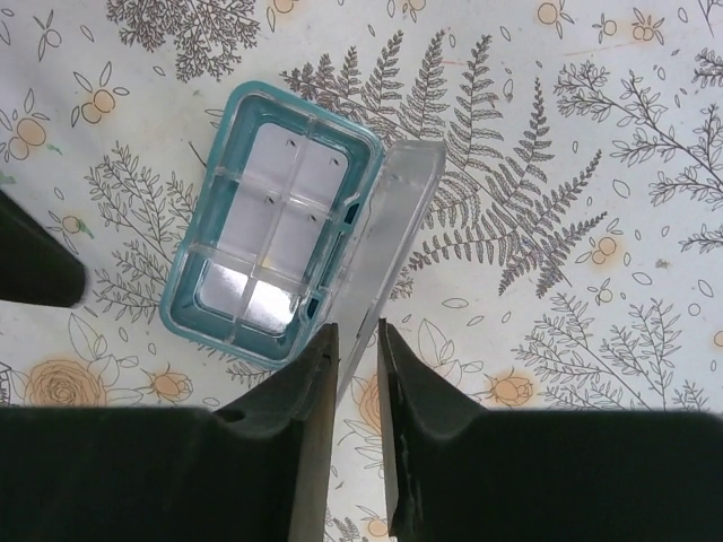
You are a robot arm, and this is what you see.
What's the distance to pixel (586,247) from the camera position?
Its depth is about 20.8 centimeters.
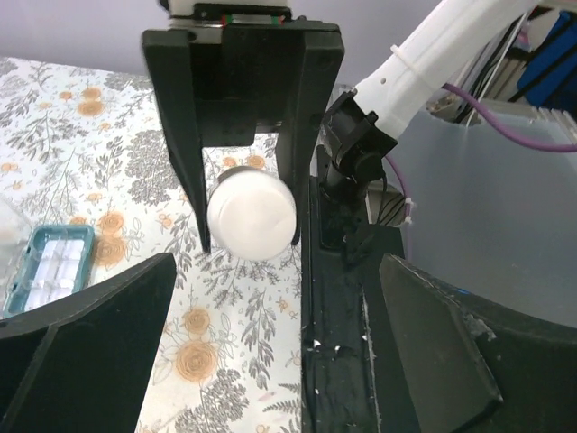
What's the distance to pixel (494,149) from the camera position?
Its depth is about 65.3 centimeters.
